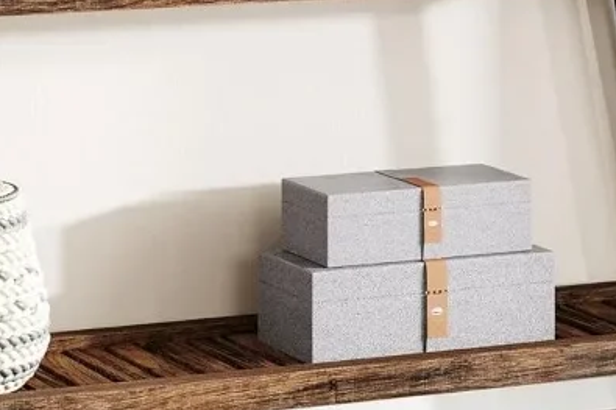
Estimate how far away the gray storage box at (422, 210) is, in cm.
386.9
